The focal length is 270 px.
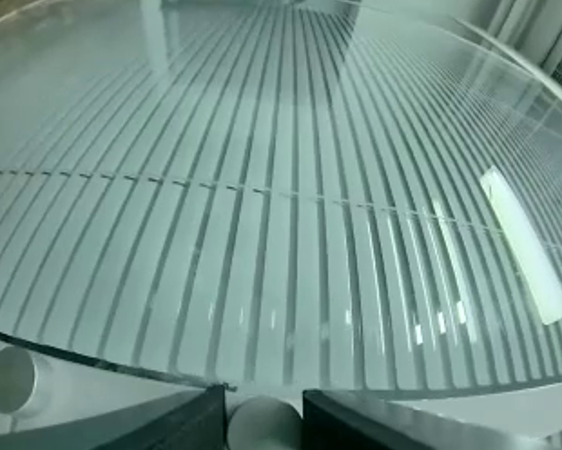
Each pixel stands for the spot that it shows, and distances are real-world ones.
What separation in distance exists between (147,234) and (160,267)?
0.031m

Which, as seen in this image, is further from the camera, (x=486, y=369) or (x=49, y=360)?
(x=486, y=369)

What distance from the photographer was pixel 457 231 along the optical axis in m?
0.240

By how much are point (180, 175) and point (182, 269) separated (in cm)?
9.4

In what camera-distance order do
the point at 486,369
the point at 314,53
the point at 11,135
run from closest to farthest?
1. the point at 486,369
2. the point at 11,135
3. the point at 314,53

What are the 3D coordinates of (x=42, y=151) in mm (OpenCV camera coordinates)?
(-255, -86, 232)

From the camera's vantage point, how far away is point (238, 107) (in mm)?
306

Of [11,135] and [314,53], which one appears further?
[314,53]

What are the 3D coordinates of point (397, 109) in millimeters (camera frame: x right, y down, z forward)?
(164, -163, 362)

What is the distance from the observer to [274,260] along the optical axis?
0.640ft

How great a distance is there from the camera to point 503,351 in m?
0.173

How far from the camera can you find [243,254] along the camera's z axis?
0.637 ft

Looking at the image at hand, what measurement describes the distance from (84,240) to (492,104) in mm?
712

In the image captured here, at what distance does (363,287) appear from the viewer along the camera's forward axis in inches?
7.53

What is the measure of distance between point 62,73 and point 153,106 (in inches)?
9.02

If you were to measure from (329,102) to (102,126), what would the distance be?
274 mm

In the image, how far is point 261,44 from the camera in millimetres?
444

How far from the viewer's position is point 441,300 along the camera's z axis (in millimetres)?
194

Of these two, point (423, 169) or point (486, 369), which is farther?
point (423, 169)

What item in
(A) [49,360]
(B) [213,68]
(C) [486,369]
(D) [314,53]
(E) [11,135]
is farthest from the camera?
(D) [314,53]

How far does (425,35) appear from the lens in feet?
2.339

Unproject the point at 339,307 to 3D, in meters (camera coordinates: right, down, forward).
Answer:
(0.041, 0.056, 0.180)

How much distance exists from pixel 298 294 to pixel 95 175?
0.211 metres
